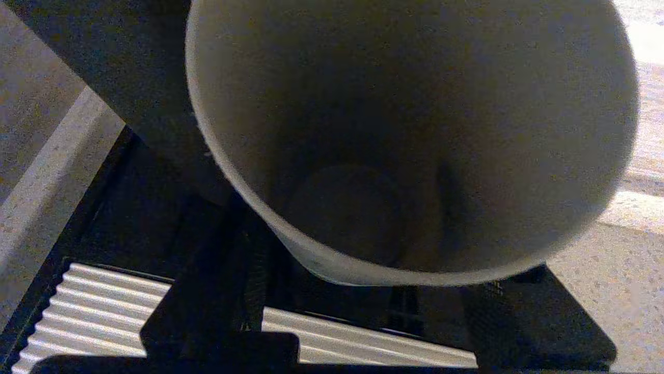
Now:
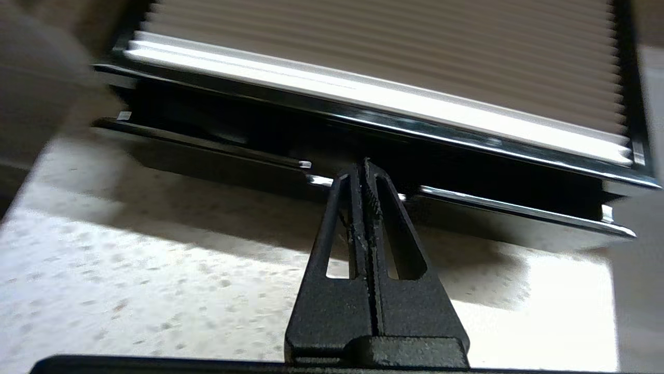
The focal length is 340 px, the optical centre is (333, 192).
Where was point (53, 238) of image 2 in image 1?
out of view
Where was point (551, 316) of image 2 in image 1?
out of view
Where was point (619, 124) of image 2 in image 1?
out of view
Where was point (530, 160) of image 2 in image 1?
out of view
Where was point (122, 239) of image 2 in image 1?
out of view
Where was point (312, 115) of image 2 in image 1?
out of view
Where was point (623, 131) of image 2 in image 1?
out of view
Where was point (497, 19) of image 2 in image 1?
out of view
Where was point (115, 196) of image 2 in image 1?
out of view
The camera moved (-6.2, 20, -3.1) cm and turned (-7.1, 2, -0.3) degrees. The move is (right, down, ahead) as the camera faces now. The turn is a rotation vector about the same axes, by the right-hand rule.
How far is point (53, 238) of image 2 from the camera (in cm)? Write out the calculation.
Same point in image 1: out of view, so can't triangulate
Depth by eye ≈ 16.5 cm
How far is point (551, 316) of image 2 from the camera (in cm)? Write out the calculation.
Same point in image 1: out of view, so can't triangulate
Depth by eye ≈ 17.3 cm
